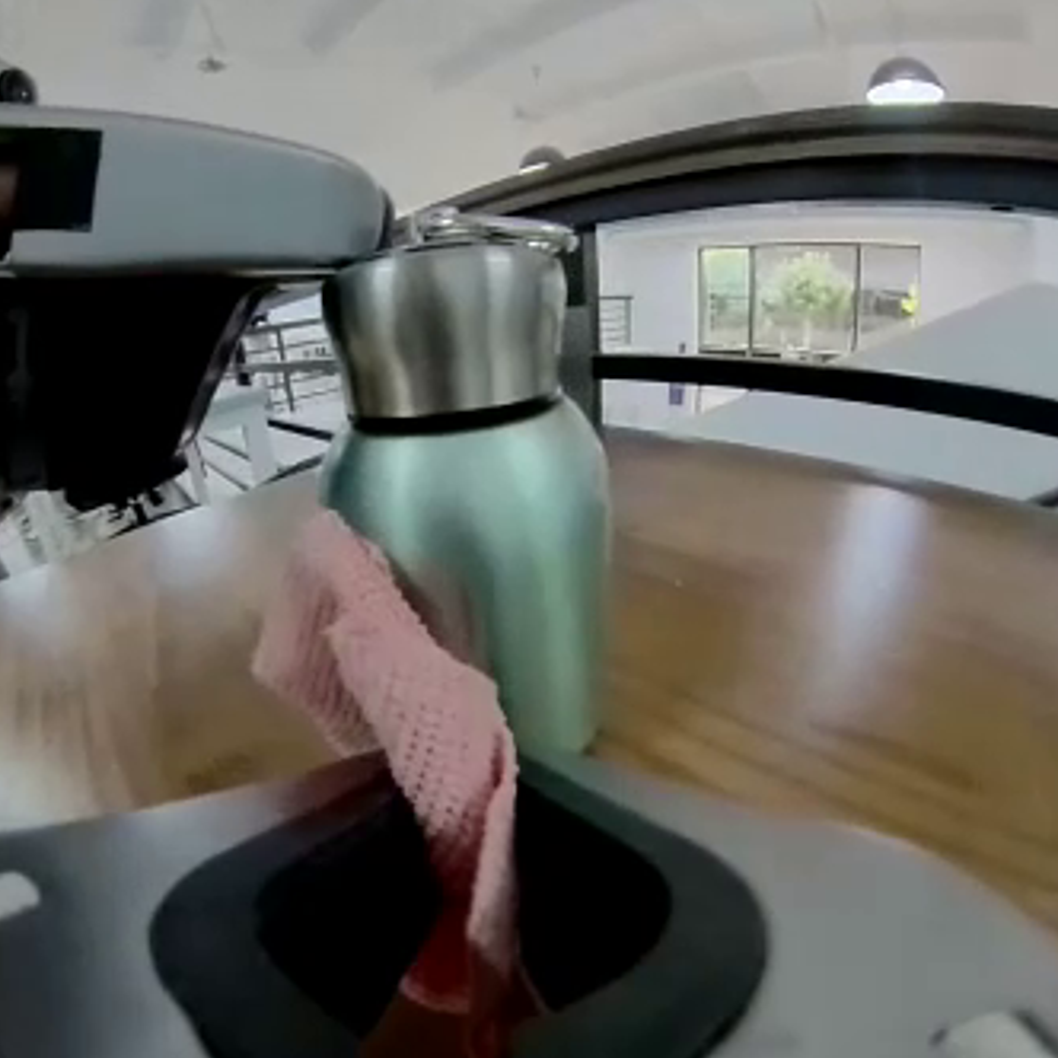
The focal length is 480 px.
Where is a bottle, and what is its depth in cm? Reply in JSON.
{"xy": [463, 463], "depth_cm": 9.1}
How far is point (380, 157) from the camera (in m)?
4.43
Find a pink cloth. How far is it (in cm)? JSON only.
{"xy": [457, 747], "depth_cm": 7.4}
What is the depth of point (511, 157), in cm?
518.4
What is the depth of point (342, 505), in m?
0.10
